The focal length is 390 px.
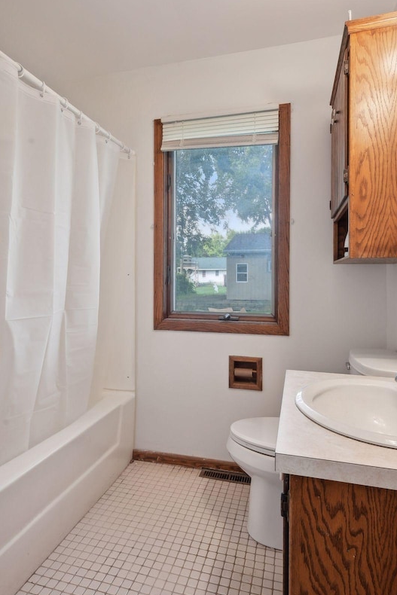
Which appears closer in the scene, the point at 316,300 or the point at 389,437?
the point at 389,437

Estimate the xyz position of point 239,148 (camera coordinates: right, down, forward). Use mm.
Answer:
(239, -880, 2260)

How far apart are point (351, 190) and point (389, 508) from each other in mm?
927

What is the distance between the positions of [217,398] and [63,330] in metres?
1.00

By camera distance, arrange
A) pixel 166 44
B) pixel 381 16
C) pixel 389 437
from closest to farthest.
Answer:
pixel 389 437
pixel 381 16
pixel 166 44

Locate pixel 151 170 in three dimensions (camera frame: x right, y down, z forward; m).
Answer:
(-0.29, -0.79, 2.36)

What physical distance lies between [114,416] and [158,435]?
0.38 meters

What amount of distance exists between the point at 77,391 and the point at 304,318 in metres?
1.25

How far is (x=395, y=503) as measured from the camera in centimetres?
82

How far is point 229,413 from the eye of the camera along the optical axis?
7.55 feet

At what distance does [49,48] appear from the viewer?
6.78ft

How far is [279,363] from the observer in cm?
221

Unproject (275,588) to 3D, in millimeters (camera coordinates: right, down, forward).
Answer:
(279, 1056, 1473)

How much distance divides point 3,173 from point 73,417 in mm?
1171

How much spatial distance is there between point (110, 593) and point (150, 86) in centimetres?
252

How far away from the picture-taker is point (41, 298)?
5.17 feet

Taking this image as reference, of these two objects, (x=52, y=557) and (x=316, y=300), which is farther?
(x=316, y=300)

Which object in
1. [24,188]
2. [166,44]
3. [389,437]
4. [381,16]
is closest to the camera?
[389,437]

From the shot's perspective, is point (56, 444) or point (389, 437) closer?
point (389, 437)

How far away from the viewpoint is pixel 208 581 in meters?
1.50

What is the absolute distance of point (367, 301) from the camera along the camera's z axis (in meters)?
2.06

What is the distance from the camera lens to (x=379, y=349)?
6.35ft

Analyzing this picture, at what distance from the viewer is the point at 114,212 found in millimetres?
2394
